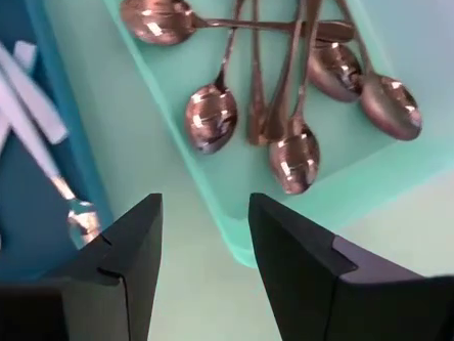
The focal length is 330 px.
Which way is the dark-teal tray at x=62, y=95 from the hand, and how far along each of the hand's axes, in mm?

left by 97, up by 12 and forward by 144

Please find the distance between the mint tray at x=429, y=167 and the gripper's fingertips. In mm, please. Number only.

236

